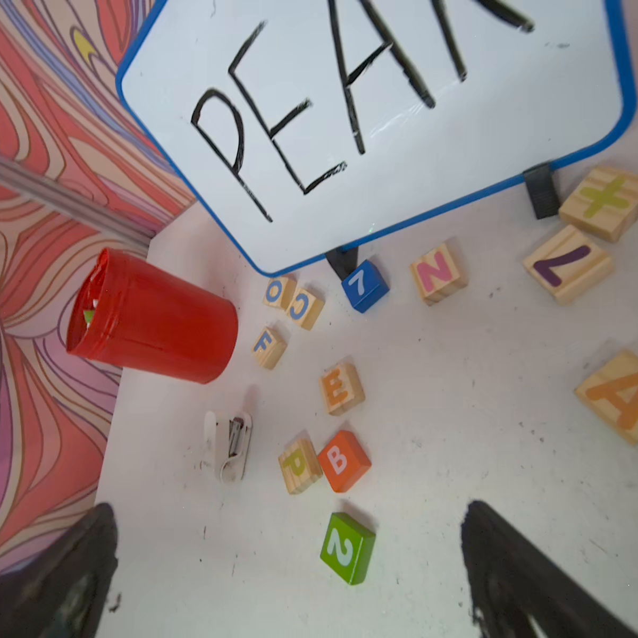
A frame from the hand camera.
### Find how much the whiteboard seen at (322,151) is above or below the end effector axis, per the wrist camera. Report lengths in centimetres.
In the tool frame, the whiteboard's up/down displacement from the approach line is 7.2 centimetres up.

### is the block seen at (630,395) left of the jaws
Answer yes or no.
no

### How far ahead along the tool axis is the block seen at (630,395) from the TCP? Report lengths in centimetres.
Along the gripper's pointing direction, the block seen at (630,395) lies ahead of the fingertips by 7.6 centimetres.

